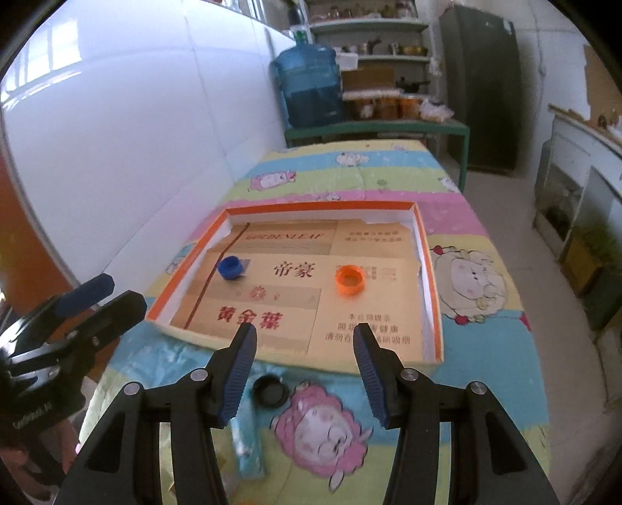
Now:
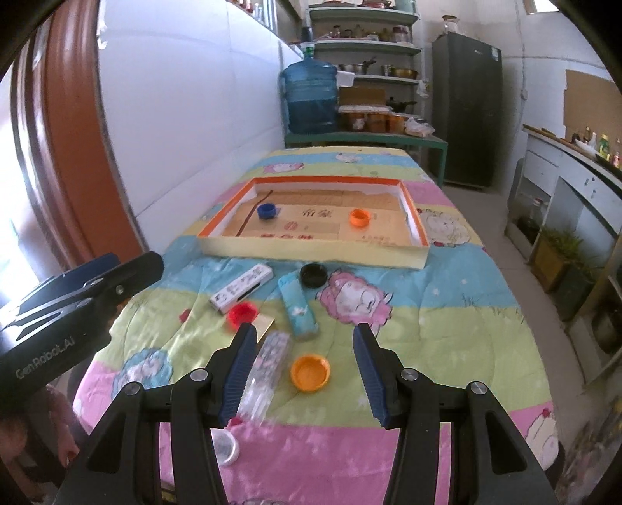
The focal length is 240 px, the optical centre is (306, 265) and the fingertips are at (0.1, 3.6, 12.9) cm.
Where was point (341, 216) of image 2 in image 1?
[324, 276]
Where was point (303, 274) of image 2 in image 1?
[257, 390]
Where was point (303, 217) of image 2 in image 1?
[275, 277]
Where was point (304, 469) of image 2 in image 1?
out of view
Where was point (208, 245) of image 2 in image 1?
[159, 328]
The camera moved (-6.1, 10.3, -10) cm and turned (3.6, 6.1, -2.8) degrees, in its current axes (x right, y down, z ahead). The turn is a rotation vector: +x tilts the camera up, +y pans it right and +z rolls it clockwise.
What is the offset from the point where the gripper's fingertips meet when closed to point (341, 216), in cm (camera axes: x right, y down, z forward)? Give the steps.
Same point in image 1: (324, 276)
Lens distortion: small
Without the rotation = (324, 276) rotated by (-3.6, -6.1, 2.8) degrees = (298, 291)
Parallax in y = 291 - 216 = 75 px
Pixels from centre = 291 - 265 = 26 px
Depth = (focal length × move down - pixels from centre × move ahead) / parallax = (240 × 10.3 - 26 × (-10)) / 75 = (2472 - (-260)) / 75 = 2732 / 75 = 36.4 cm
Right of the camera ≈ 5.4 cm
Down from the camera ≈ -7.6 cm
From the fingertips = (right, down, depth) - fingertips = (5.4, -7.6, 36.4) - (0.1, 3.6, 12.9) = (5.3, -11.2, 23.5) cm
Between the fingers? no
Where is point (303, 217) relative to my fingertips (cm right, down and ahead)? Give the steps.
Same point in image 1: (275, 277)
Lens distortion: small
Without the rotation = (275, 277) rotated by (-3.6, -6.1, 2.8) degrees = (247, 290)
Parallax in y = 290 - 217 = 73 px
Pixels from centre = 290 - 265 = 25 px
Depth = (focal length × move down - pixels from centre × move ahead) / parallax = (240 × 10.3 - 25 × (-10)) / 73 = (2472 - (-250)) / 73 = 2722 / 73 = 37.3 cm
Right of the camera = (x - centre x) × depth / focal length = (303 - 306) × 37.3 / 240 = -0.5 cm
Down from the camera = (y - centre y) × depth / focal length = (217 - 265) × 37.3 / 240 = -7.5 cm
From the fingertips = (right, down, depth) - fingertips = (-0.5, -7.5, 37.3) - (0.1, 3.6, 12.9) = (-0.6, -11.1, 24.4) cm
Between the fingers? no
